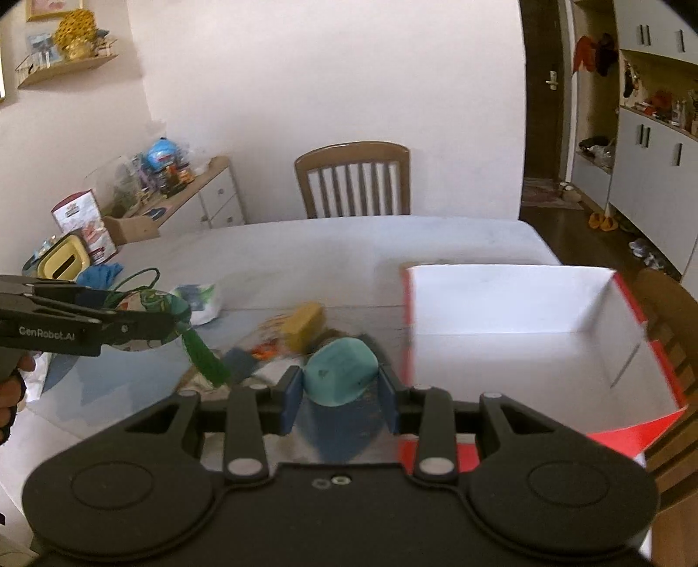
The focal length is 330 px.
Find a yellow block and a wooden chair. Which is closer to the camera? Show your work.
Yellow block: at (305, 325), depth ≈ 42.1 cm
Wooden chair: at (354, 183), depth ≈ 130.1 cm
Comparison: 42.1 < 130.1
Closer to the camera: yellow block
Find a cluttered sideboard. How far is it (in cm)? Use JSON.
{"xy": [174, 192], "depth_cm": 106.4}
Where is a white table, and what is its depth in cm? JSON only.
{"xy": [305, 253], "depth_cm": 62.7}
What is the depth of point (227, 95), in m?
1.11
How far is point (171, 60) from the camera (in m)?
0.99
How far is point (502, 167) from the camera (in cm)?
120.2
